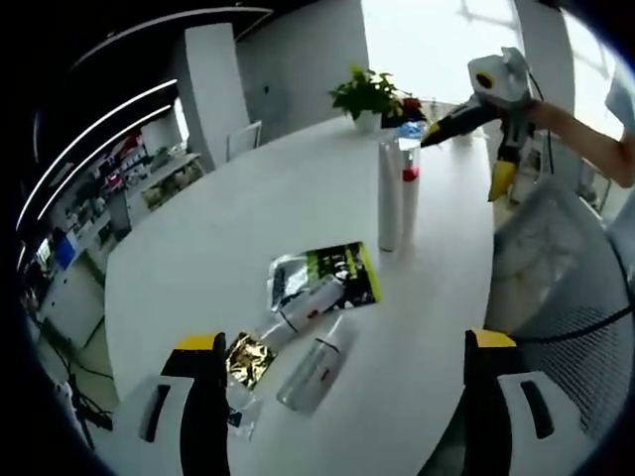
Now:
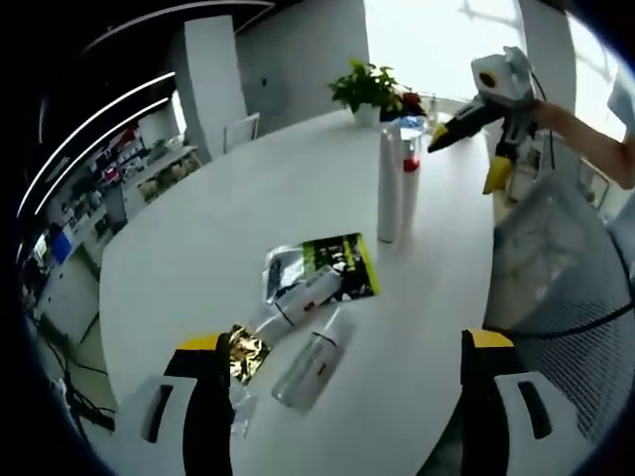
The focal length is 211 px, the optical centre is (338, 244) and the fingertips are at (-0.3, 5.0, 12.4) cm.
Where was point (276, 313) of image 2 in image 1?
[280, 321]
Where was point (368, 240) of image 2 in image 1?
[370, 249]
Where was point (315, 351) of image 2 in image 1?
[318, 357]
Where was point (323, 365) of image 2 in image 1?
[327, 370]
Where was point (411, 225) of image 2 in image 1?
[411, 233]
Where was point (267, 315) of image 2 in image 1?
[272, 323]
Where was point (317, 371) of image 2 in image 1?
[321, 376]
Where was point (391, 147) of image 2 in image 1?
[389, 157]
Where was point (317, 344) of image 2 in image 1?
[320, 350]
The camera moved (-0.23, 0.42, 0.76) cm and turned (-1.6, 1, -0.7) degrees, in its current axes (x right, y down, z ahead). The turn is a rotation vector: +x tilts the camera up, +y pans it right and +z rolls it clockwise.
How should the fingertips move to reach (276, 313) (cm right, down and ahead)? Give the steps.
Match in image 1: (280, 321)
Lens distortion: small
Without the rotation = (280, 321) rotated by (1.6, -1, 0.7) degrees = (276, 314)
Shift in y = 314 - 313 = 1 px, too small to triangulate
Depth by eye ~ 22.6 cm
Right of the camera ~ -7.1 cm
Down from the camera ~ 8.0 cm
Offset = (right, down, depth) - fingertips = (-7.1, 8.0, 22.6) - (-0.3, 5.0, 12.4) = (-6.8, 3.0, 10.2) cm
Between the fingers? no
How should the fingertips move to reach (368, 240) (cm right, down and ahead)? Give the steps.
Match in image 1: (370, 249)
Lens distortion: small
Without the rotation = (370, 249) rotated by (1.6, -1, 0.7) degrees = (366, 243)
Shift in y = 243 - 240 = 3 px, too small to triangulate
Depth by eye ~ 33.3 cm
Right of the camera = (x - centre x) * depth / focal length = (368 - 338) * 33.3 / 211 = 4.7 cm
Down from the camera = (y - centre y) * depth / focal length = (240 - 244) * 33.3 / 211 = -0.6 cm
Offset = (right, down, depth) - fingertips = (4.7, -0.6, 33.3) - (-0.3, 5.0, 12.4) = (5.0, -5.6, 20.9) cm
Between the fingers? no
